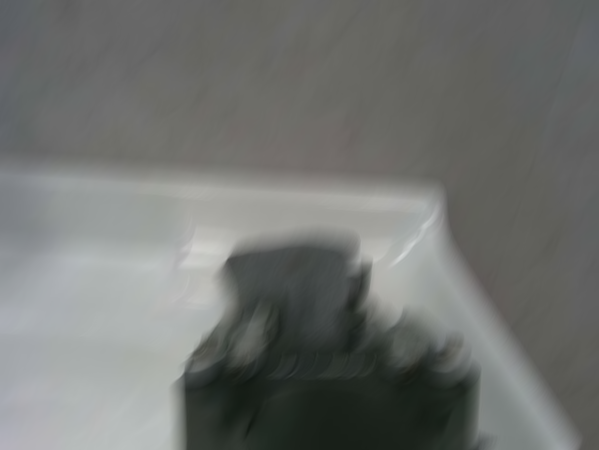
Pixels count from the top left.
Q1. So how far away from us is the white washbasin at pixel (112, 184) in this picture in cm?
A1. It's roughly 30.1 cm from the lens.

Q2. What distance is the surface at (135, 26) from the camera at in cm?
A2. About 26.4 cm from the camera.

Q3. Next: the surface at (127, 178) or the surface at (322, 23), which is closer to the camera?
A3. Looks like the surface at (322, 23).

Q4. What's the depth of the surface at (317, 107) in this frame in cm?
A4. I'd estimate 28.7 cm.

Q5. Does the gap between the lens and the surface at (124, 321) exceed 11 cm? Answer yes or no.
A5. Yes

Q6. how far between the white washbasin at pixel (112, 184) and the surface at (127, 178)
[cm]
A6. My estimate is 1.2 cm.

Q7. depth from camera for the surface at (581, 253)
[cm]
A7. Somewhere near 33.9 cm.

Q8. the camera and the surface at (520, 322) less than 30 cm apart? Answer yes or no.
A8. No

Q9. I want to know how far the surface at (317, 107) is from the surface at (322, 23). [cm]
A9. Estimated: 6.0 cm.

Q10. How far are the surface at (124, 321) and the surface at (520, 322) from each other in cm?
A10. Just about 37.8 cm.

